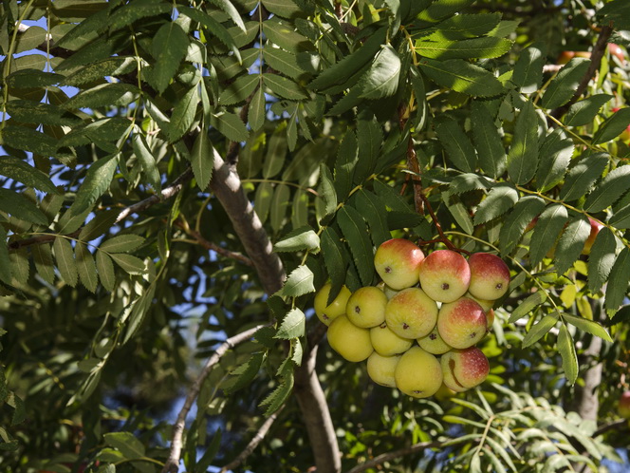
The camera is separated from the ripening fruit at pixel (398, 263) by 58.8 cm.
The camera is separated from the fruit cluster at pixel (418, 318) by 59.0 cm.
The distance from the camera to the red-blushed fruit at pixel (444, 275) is 58.0 cm.
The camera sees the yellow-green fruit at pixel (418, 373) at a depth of 60.9 cm.
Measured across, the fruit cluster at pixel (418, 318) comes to 10.2 cm.
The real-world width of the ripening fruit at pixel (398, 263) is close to 2.7 cm.
